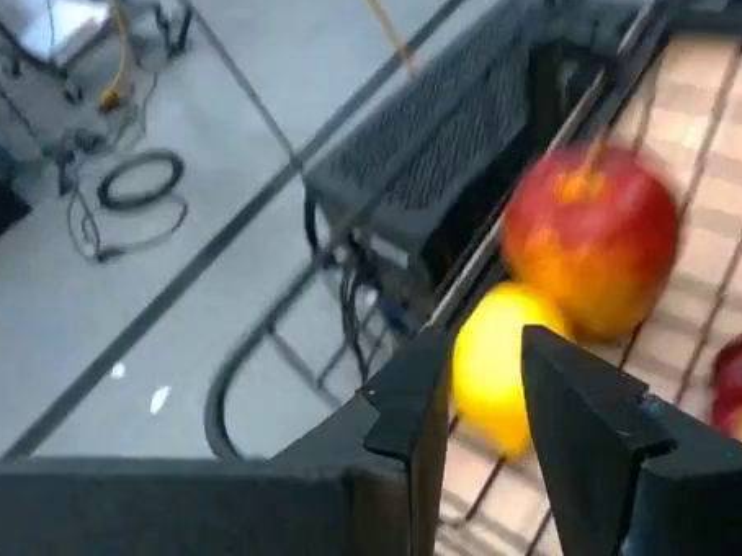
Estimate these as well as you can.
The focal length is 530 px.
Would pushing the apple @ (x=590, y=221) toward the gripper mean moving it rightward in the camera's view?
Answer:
no
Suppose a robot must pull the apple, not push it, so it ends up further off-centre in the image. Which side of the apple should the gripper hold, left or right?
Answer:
right
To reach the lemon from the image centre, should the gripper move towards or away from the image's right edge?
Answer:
towards
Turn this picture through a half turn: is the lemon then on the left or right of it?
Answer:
left
